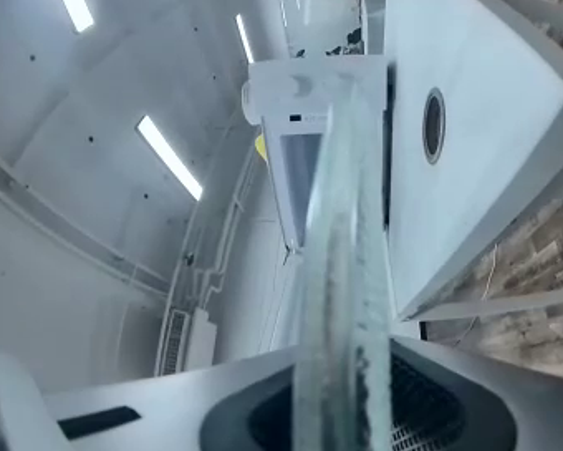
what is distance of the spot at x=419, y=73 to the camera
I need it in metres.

about 0.206 metres

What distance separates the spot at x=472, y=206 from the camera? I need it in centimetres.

about 11.1 centimetres

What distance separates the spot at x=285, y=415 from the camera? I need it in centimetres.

about 7.0 centimetres

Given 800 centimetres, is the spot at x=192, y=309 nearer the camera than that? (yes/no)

yes

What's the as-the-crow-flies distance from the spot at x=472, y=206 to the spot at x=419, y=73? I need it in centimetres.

about 18.0 centimetres

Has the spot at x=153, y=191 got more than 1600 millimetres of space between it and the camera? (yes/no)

yes

